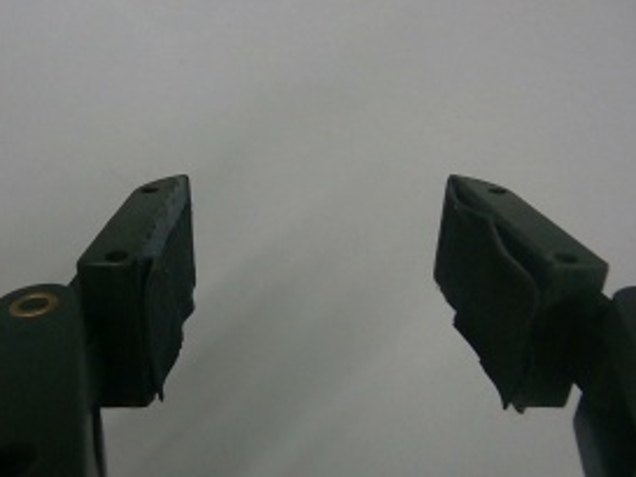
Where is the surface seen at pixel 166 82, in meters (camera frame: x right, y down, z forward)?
(-0.056, -0.058, 0.183)

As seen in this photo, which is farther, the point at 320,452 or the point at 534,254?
the point at 320,452

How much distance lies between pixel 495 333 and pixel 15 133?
164 millimetres

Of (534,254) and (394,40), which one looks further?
(394,40)

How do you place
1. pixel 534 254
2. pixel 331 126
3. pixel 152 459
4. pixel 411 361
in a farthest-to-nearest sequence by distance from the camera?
pixel 331 126 > pixel 411 361 > pixel 152 459 > pixel 534 254

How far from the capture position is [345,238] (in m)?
0.18

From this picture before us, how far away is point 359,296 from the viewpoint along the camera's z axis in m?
0.17

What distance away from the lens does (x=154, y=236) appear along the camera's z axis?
0.08 m

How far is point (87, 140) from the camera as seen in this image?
17.0cm

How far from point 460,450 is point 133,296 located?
0.13 m

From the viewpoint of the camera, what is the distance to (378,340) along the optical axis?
0.17m

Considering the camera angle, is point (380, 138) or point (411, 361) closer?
point (411, 361)

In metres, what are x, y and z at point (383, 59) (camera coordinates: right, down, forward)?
(0.026, -0.072, 0.205)

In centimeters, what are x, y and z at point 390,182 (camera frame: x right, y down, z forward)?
(2.6, -2.0, 18.7)

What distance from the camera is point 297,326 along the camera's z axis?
0.16 metres

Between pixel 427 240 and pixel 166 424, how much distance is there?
10.5 centimetres

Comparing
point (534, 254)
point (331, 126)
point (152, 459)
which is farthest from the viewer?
point (331, 126)

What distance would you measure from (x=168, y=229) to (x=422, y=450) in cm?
11.3

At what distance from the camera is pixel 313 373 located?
6.29 inches

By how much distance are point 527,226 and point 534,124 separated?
137 mm

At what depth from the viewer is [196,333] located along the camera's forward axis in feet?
0.51

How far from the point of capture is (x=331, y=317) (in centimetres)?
16.7

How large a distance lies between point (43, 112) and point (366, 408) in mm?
149
